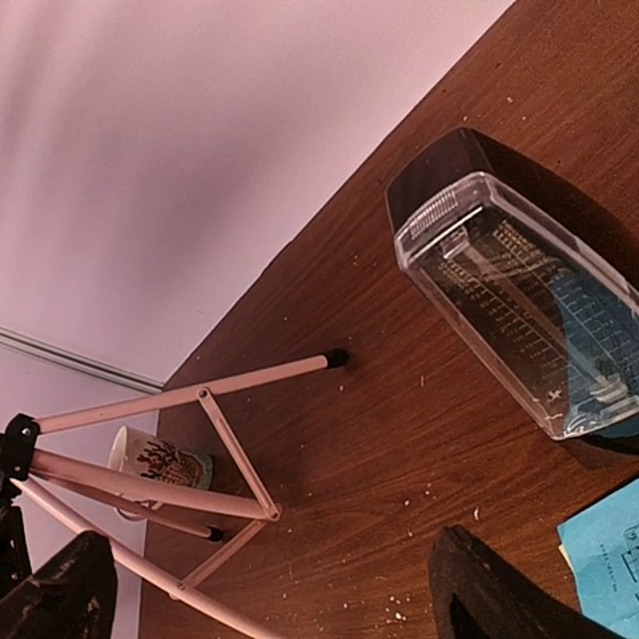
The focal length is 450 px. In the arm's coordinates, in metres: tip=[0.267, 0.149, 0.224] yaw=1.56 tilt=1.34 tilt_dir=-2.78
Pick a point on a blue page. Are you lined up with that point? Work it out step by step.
Blue page: pixel (623, 545)
Going straight down, the gripper lands at: (601, 549)
Error right in the image ≈ 0.014 m
Error up in the image ≈ -0.003 m
Image right, in the arm's axes = (cos(yaw), sin(yaw)) = (cos(1.56), sin(1.56)) = (0.011, 1.000)
Image up, in the arm's axes = (-sin(yaw), cos(yaw)) = (-1.000, 0.011)
Move = error right × image right + error up × image up = 0.014 × (0.011, 1.000) + (-0.003) × (-1.000, 0.011) = (0.003, 0.014) m
New position = tip + move = (0.267, 0.149) + (0.003, 0.014) = (0.270, 0.163) m
Length of the move = √(0.003² + 0.014²) = 0.014 m
Lined up (within 0.02 m)? 0.014 < 0.02, so yes
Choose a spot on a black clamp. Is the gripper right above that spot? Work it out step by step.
Black clamp: pixel (13, 449)
Going straight down, the gripper lands at: (601, 549)
Error right in the image ≈ -0.262 m
Error up in the image ≈ 0.106 m
Image right, in the arm's axes = (cos(yaw), sin(yaw)) = (cos(1.56), sin(1.56)) = (0.011, 1.000)
Image up, in the arm's axes = (-sin(yaw), cos(yaw)) = (-1.000, 0.011)
Move = error right × image right + error up × image up = -0.262 × (0.011, 1.000) + 0.106 × (-1.000, 0.011) = (-0.109, -0.261) m
New position = tip + move = (0.267, 0.149) + (-0.109, -0.261) = (0.158, -0.112) m
Length of the move = √((-0.109)² + (-0.261)²) = 0.283 m
Lined up (within 0.02 m)? 0.283 ≥ 0.02, so no
